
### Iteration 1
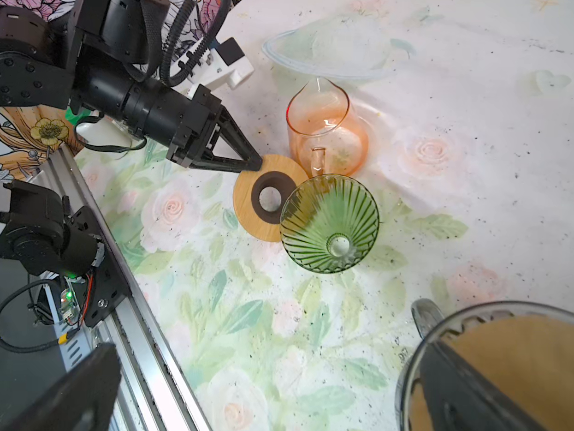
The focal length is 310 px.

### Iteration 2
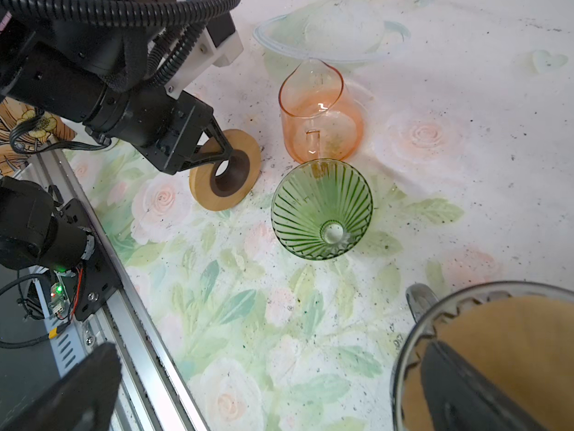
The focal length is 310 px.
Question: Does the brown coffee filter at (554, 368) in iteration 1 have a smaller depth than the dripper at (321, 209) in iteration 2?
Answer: yes

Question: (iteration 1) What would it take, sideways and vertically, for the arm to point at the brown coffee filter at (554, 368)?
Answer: right 123 millimetres, down 38 millimetres

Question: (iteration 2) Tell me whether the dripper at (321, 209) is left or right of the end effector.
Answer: right

